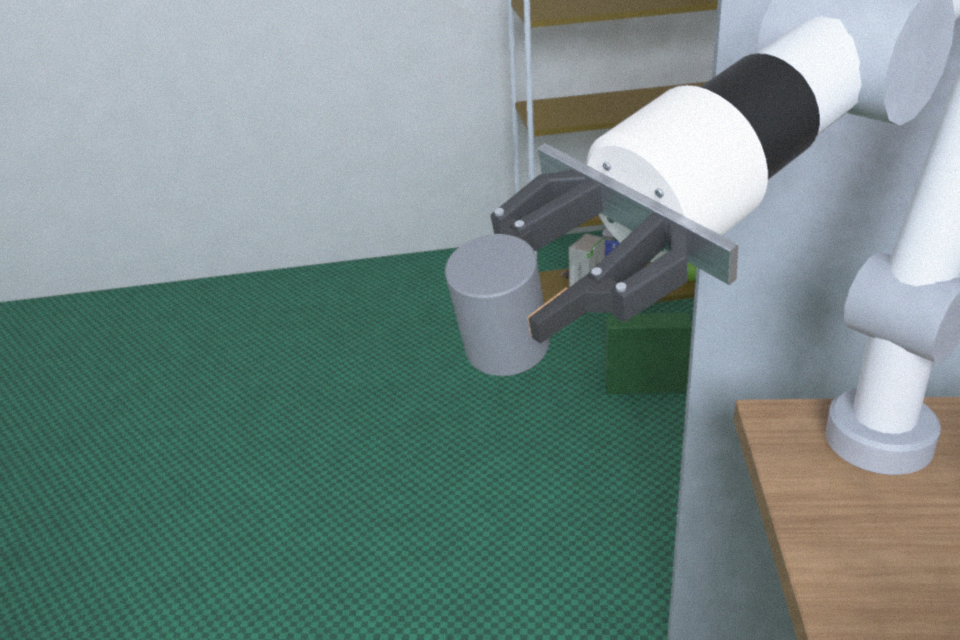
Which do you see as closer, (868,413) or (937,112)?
(868,413)

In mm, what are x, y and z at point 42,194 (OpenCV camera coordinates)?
(-1330, -381, 2741)

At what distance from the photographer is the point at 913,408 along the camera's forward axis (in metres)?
0.798

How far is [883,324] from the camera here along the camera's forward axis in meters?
0.757

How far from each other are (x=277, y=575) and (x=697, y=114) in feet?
5.386

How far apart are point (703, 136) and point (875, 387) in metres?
0.471

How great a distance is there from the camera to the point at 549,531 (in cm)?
191.5

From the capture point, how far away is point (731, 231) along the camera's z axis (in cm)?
103.7

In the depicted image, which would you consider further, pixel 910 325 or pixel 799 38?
pixel 910 325

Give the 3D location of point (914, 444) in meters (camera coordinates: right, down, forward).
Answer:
(0.384, 0.110, 0.798)

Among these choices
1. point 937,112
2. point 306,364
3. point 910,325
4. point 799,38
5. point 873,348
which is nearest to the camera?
point 799,38

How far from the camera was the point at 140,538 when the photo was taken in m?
1.969

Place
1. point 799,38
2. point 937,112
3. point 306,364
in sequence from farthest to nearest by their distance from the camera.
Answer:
point 306,364 > point 937,112 > point 799,38

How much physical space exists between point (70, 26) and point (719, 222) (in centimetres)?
254.1

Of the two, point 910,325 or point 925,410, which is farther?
point 925,410

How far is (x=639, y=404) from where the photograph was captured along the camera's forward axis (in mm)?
2263

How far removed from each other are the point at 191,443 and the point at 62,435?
35.2 cm

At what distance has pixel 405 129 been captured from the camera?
9.184 feet

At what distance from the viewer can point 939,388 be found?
44.79 inches

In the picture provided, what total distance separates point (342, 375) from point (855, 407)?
176.8 centimetres

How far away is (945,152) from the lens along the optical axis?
0.714 m

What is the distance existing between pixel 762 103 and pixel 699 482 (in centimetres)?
87.8

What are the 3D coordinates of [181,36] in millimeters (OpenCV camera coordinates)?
(-848, -805, 2562)
